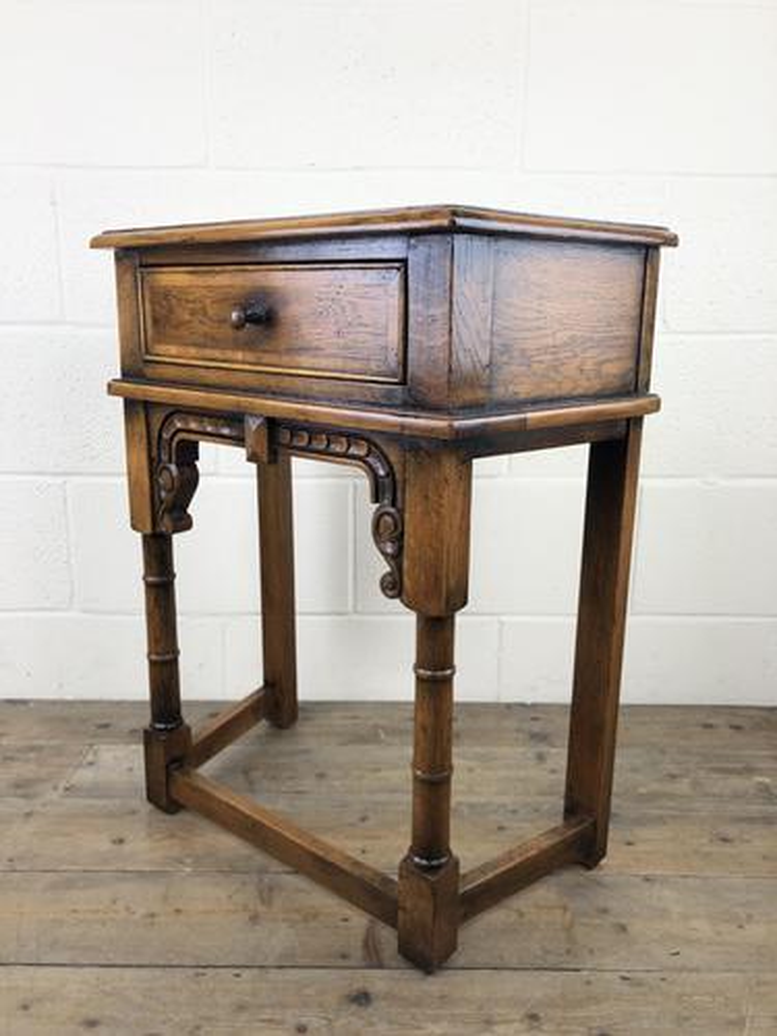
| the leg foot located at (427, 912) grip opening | 0.06 m |
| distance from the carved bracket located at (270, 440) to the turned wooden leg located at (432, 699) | 0.30 m |
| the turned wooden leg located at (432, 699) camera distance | 1.34 m |
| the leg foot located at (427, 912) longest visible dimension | 0.10 m |
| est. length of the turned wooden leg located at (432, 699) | 0.49 m |
